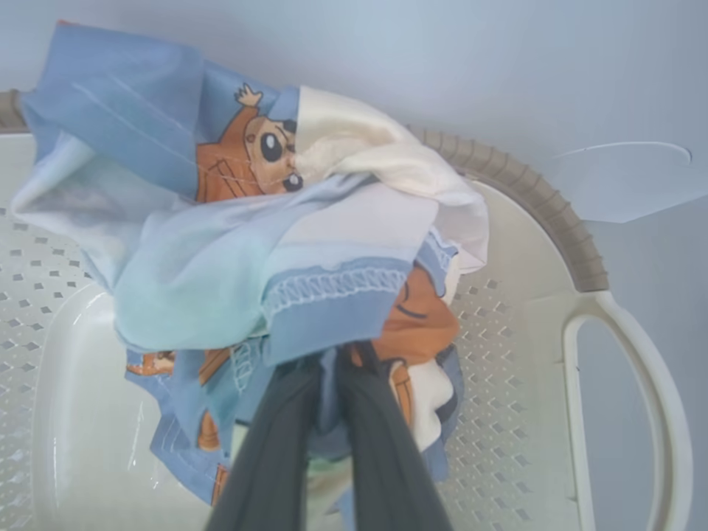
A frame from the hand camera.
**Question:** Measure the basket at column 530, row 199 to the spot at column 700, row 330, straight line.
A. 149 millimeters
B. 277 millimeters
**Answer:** B

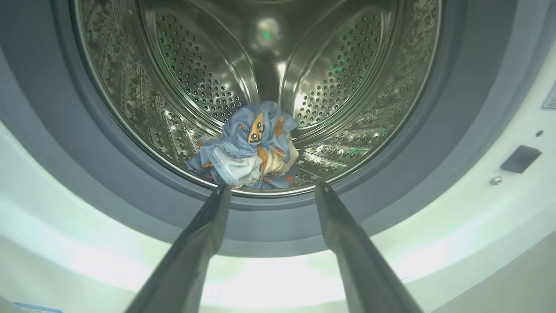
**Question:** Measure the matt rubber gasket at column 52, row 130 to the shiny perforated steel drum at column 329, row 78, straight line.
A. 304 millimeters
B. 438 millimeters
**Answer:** B

